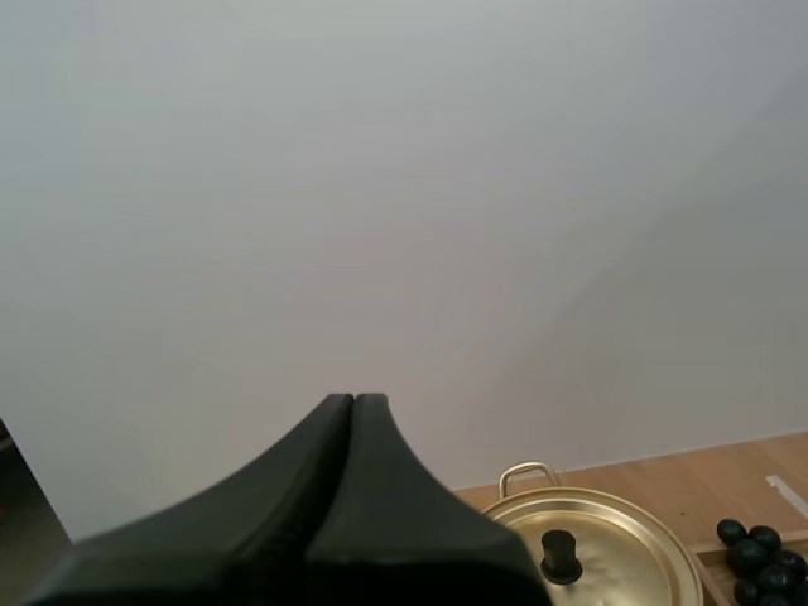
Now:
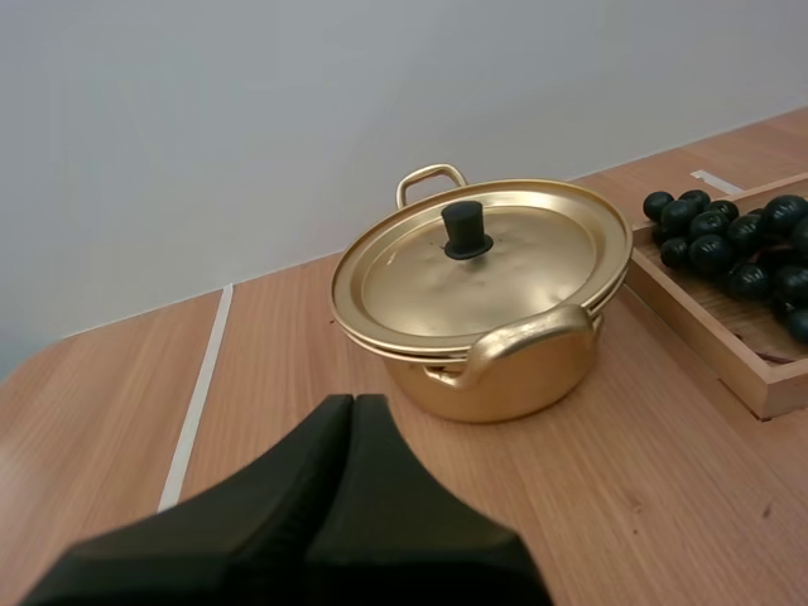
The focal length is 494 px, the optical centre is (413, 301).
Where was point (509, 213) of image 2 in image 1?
[596, 527]
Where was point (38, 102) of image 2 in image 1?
[238, 363]
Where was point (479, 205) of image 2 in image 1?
[571, 534]
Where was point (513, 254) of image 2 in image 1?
[599, 588]
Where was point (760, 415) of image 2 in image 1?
out of view
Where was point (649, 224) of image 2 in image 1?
[723, 547]
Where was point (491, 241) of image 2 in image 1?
[581, 569]
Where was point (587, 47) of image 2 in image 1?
[666, 359]
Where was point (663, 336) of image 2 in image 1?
out of view
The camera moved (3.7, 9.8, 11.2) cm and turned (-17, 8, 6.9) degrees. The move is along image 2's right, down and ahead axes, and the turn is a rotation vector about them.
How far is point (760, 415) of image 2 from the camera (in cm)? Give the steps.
Same point in image 1: out of view, so can't triangulate
Depth ≈ 23.1 cm
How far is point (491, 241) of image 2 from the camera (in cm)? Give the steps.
Same point in image 1: (581, 569)
Lens distortion: small
Without the rotation = (581, 569) rotated by (17, -8, -6.9) degrees = (513, 381)
Disparity in y = 381 - 241 = 140 px
Pixels from centre = 381 - 301 = 80 px
Depth = (focal length * move down - pixels from centre * move ahead) / disparity = (494 * 9.8 - 80 * 11.2) / 140 = (4841.2 - 896) / 140 = 3945.2 / 140 = 28.2 cm
